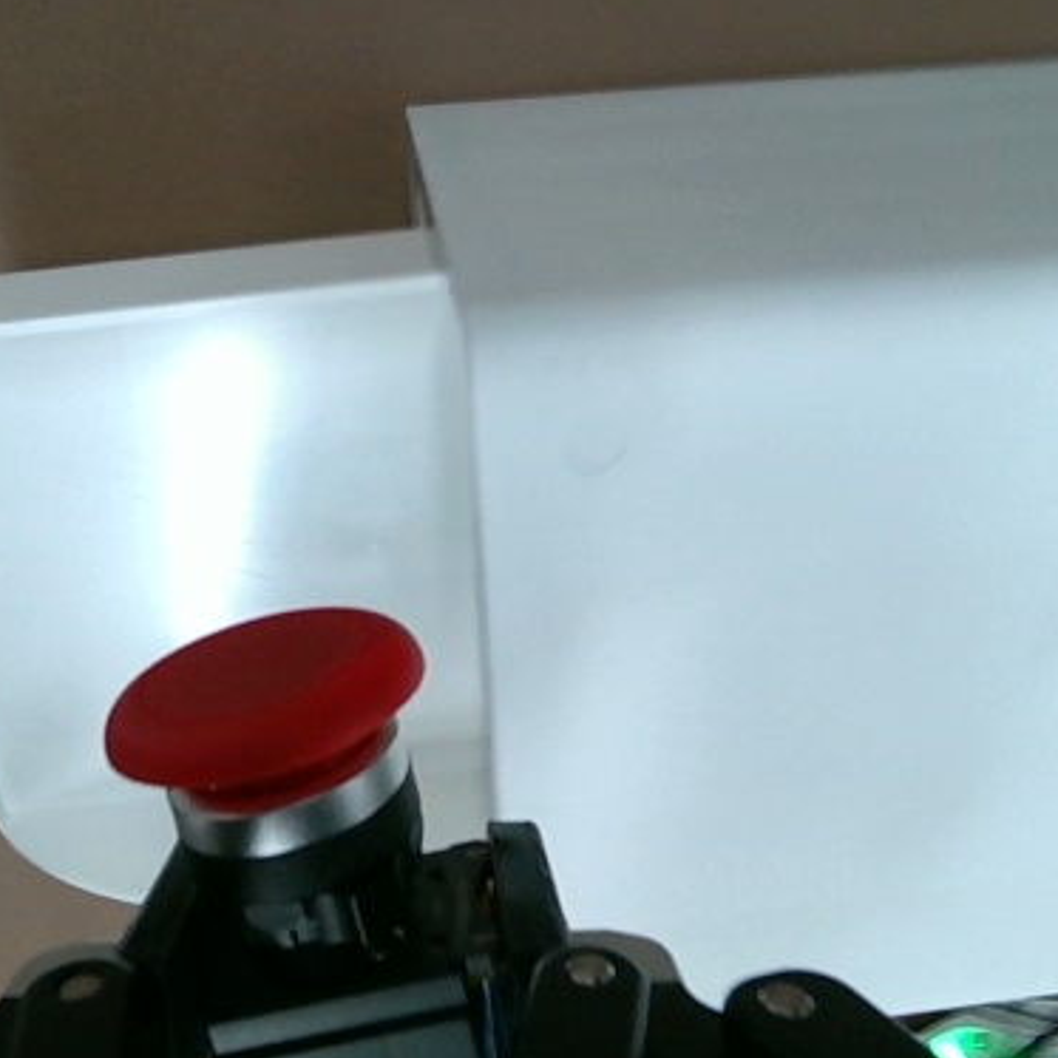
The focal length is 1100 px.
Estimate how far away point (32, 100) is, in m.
0.494
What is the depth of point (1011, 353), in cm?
26.7
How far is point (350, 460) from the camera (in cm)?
42.1
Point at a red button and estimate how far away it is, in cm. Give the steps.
Pixel: (262, 716)
Edge pixels: (115, 764), (424, 661)
Span in pixels = √((424 − 115)² + (764 − 661)²) = 326 px
Actual span ≈ 3.8 cm
Distance = focal length × actual span / span in pixels = 1100 × 3.8 / 326 = 12.8 cm
